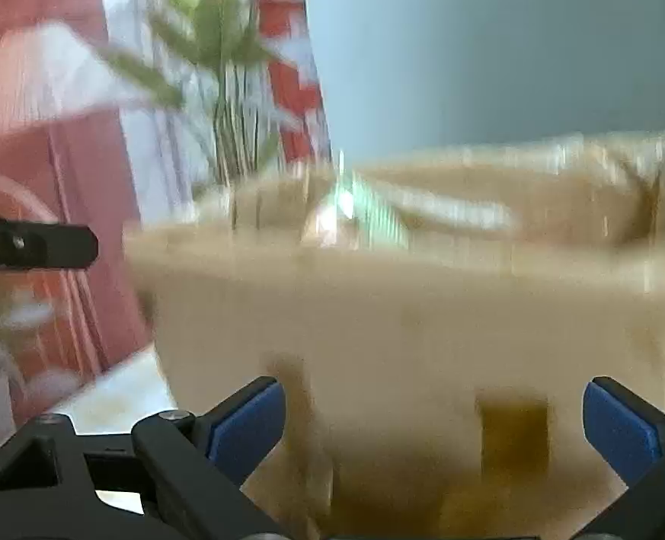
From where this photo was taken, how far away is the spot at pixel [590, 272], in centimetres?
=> Estimated at 16.6 centimetres.
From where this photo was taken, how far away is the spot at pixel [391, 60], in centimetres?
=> Estimated at 121.4 centimetres.
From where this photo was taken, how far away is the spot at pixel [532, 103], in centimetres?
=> Estimated at 130.1 centimetres.
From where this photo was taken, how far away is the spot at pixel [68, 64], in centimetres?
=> Estimated at 61.6 centimetres.
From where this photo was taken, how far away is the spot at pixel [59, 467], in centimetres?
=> Estimated at 7.5 centimetres.
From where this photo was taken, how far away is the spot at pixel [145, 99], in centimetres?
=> Estimated at 70.8 centimetres.
